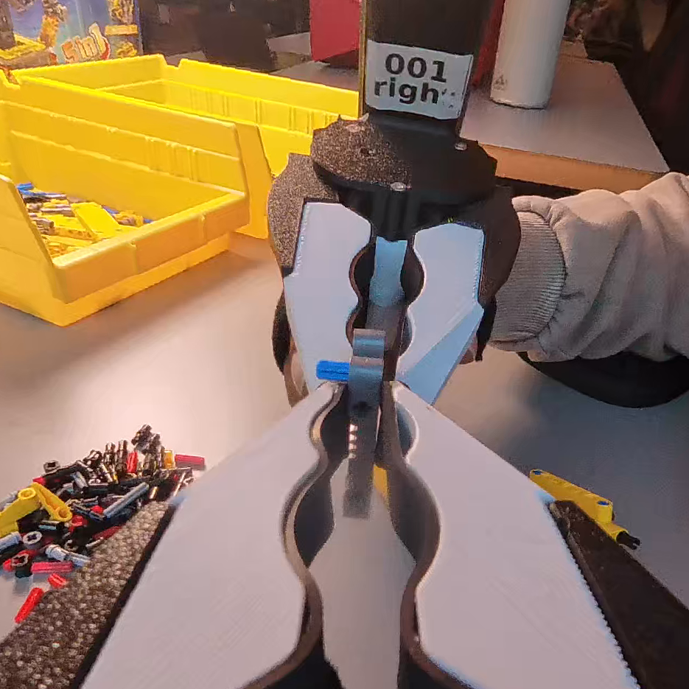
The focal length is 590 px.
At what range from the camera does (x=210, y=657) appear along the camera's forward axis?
6.6 centimetres

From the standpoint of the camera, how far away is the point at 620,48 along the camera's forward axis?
3.435 m

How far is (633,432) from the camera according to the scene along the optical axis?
0.367 meters

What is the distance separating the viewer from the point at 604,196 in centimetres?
39.0

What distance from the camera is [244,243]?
59.4 centimetres

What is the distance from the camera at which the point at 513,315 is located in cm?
34.7
